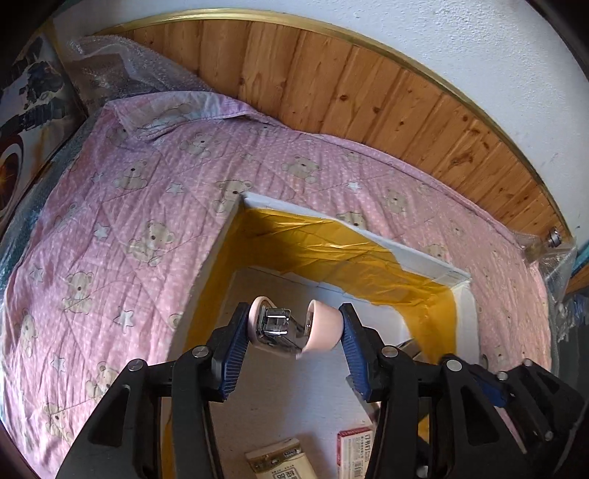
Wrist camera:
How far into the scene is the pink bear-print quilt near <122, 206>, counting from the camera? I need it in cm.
24.2 cm
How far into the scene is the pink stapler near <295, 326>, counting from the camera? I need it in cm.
10.5 cm
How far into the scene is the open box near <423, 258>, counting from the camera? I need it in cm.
16.9 cm
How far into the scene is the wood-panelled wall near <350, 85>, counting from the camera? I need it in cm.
31.9 cm
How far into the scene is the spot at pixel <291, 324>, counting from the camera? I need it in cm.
10.4 cm
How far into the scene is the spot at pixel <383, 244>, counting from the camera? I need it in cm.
16.7 cm
